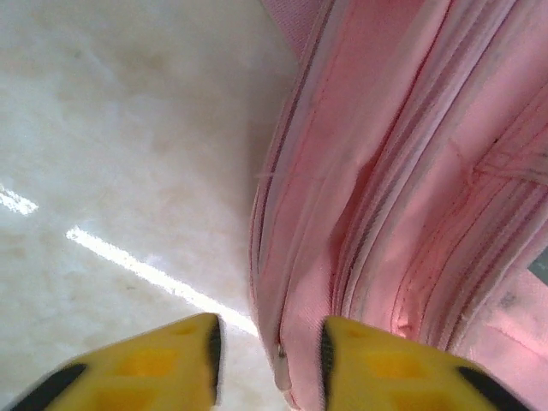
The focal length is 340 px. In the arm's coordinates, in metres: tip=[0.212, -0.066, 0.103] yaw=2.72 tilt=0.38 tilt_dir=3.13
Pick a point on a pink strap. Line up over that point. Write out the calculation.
Pink strap: at (294, 16)
Where the gripper would land: (210, 222)
Error right in the picture: about 0.044 m
Error up in the picture: about 0.100 m
Picture right, in the arm's axes = (cos(yaw), sin(yaw)) = (cos(2.72), sin(2.72)) = (-0.912, 0.409)
Picture up, in the arm's axes = (-sin(yaw), cos(yaw)) = (-0.409, -0.912)
Move = error right * picture right + error up * picture up = 0.044 * (-0.912, 0.409) + 0.100 * (-0.409, -0.912) = (-0.081, -0.073) m
New position = tip + move = (0.212, -0.066) + (-0.081, -0.073) = (0.131, -0.139) m
Length of the move = sqrt((-0.081)^2 + (-0.073)^2) = 0.109 m
Lined up already (within 0.02 m)? 0.109 >= 0.02, so no
